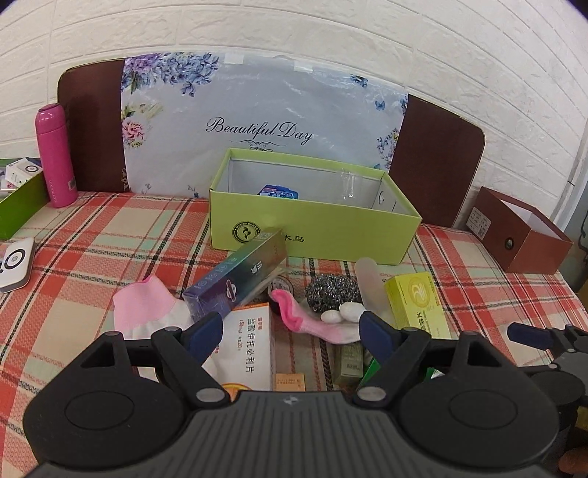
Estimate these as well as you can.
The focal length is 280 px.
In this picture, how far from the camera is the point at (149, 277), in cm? Approximately 28.5 cm.
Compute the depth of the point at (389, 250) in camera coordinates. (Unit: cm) Approximately 37.6 cm.
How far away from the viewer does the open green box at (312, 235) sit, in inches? Approximately 13.8 in.
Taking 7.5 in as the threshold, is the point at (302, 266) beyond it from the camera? Yes.
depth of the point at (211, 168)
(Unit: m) Approximately 0.447 m.
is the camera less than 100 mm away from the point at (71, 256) No.
